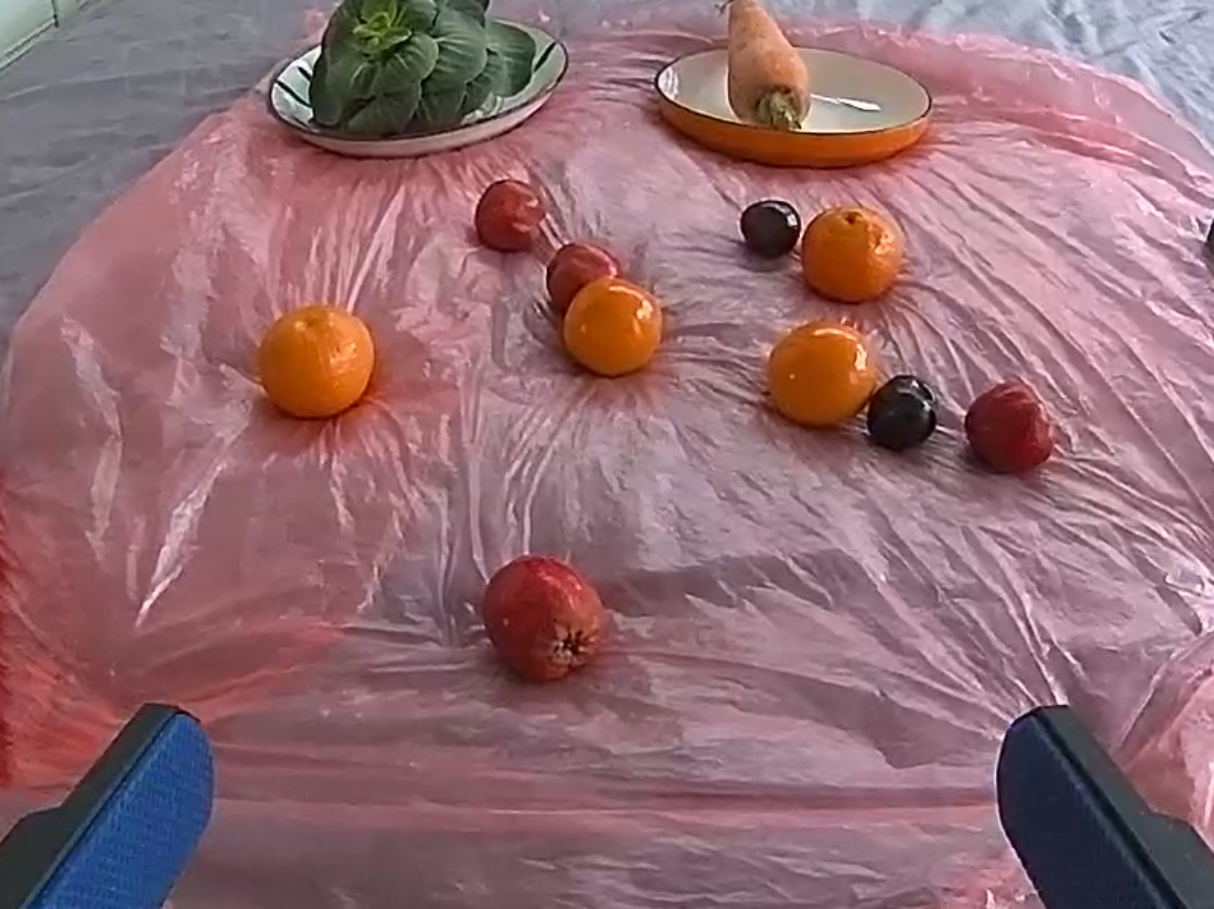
Operator: Drawing a vertical divider line midway between the red apple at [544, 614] and the carrot, which side of it is the red apple on, left or right?
Robot: left
Operator: Would the red apple have to shift right in the image to move horizontally toward the carrot?
Robot: yes
Operator: If a gradient fades the image to black at its bottom edge, which of the red apple or the carrot would be dimmed more?
Robot: the red apple
Operator: Imagine walking toward the camera from a point far beyond both objects along its line of sight. Which would you reach second, the red apple or the carrot?
Robot: the red apple
